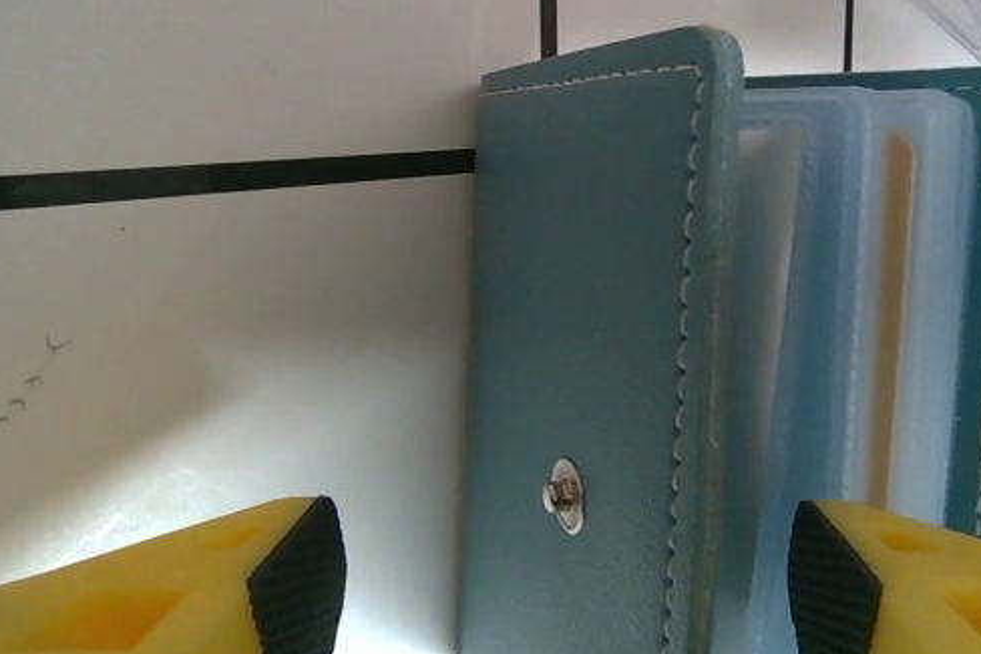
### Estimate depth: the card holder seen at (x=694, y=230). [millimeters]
81 millimetres

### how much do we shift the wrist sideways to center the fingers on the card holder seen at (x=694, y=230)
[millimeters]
13 millimetres right

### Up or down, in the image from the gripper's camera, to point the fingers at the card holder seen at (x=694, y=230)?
up

